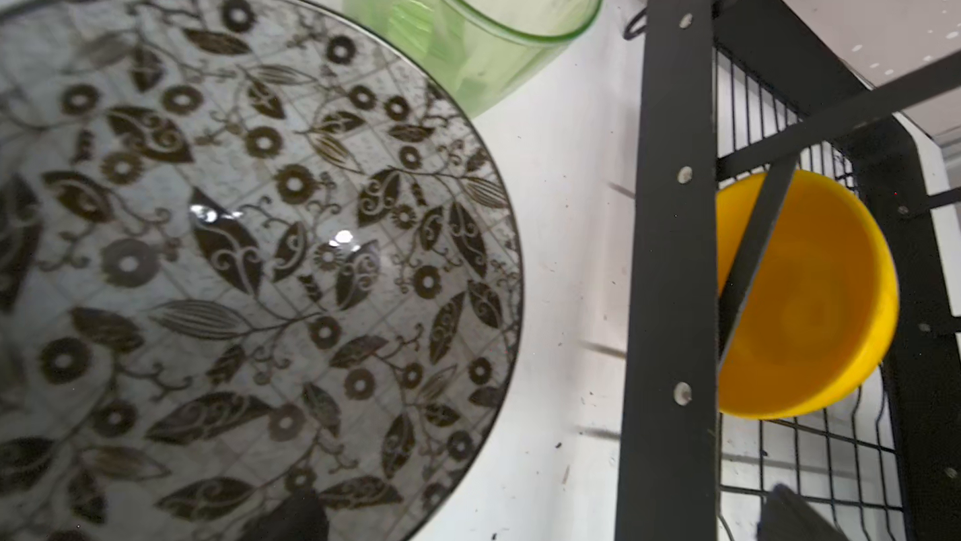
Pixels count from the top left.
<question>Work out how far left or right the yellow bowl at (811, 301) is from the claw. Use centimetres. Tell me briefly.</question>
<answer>Best guess: 12.6cm right.</answer>
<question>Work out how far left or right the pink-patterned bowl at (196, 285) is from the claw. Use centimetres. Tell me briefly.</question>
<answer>Best guess: 9.0cm left.</answer>
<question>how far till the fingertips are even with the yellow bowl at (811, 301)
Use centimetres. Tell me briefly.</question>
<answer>Approx. 11.0cm.</answer>
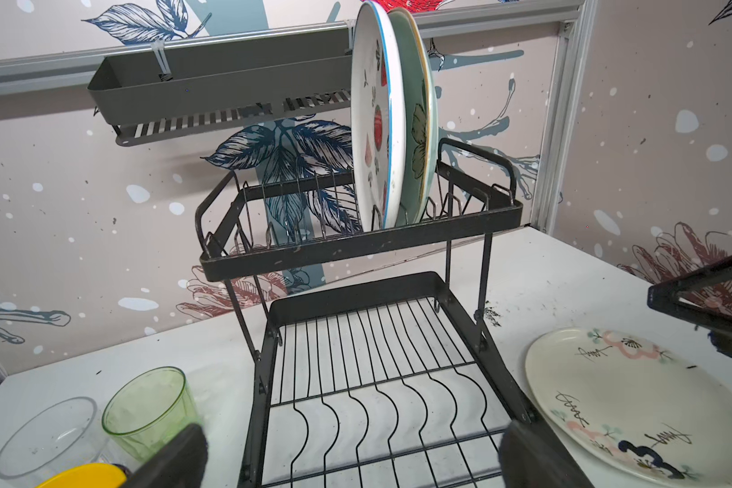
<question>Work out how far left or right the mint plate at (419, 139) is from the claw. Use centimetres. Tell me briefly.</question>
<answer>Best guess: 5.5cm right.</answer>
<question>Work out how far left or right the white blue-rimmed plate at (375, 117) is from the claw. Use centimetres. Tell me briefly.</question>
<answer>Best guess: 3.0cm right.</answer>
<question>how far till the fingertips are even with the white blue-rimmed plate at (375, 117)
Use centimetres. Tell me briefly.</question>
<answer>Approx. 27.3cm.</answer>
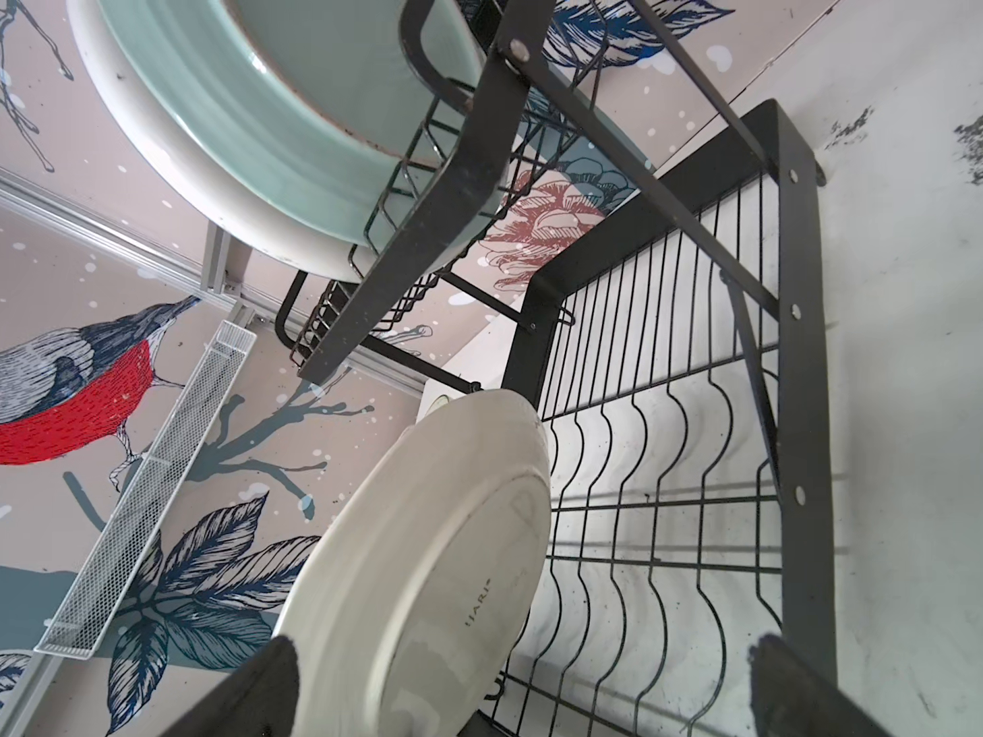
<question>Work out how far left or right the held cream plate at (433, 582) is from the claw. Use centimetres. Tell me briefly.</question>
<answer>Best guess: 3.3cm left.</answer>
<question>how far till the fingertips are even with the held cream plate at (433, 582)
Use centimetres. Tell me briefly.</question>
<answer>Approx. 6.3cm.</answer>
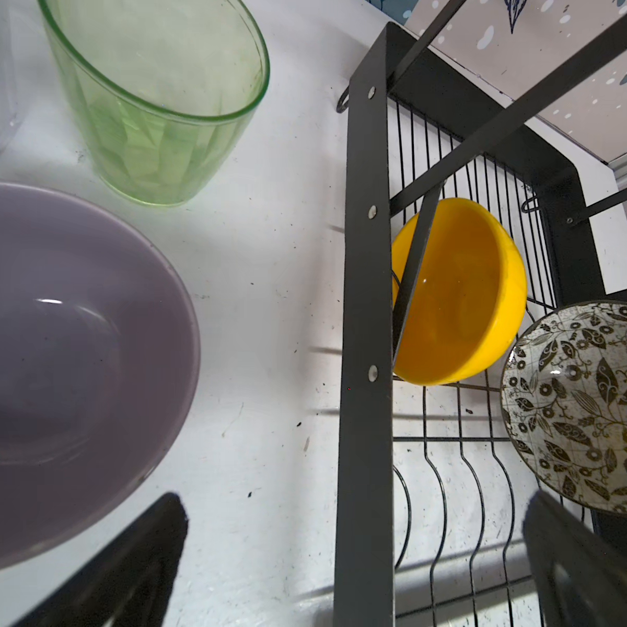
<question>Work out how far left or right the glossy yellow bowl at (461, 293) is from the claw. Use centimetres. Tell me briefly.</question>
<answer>Best guess: 7.4cm right.</answer>
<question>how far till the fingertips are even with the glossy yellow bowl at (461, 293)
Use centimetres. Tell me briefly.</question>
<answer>Approx. 14.9cm.</answer>
